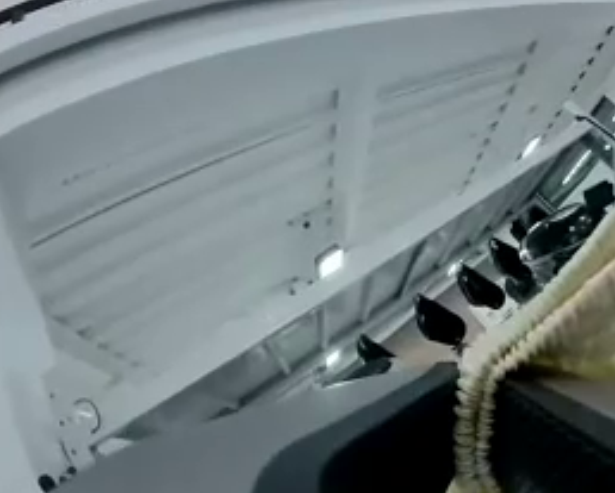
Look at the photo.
Query: Identify whichever of point (468, 3) and point (241, 239) lies farther from the camera. Format: JSON
Result: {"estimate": "point (241, 239)"}
Query: Along the viewing direction, how far away is point (539, 210), in m? Round it. Format: JSON
Result: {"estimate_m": 1.6}
Query: What distance separates point (411, 29) from the camera, in m? Round it. Format: JSON
Result: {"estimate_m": 1.4}
Query: For point (306, 244) and point (487, 8), which is farther from the camera? Format: JSON
Result: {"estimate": "point (306, 244)"}
Query: What's the camera's distance to point (256, 86), in m? Round it. Format: JSON
Result: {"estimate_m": 1.3}
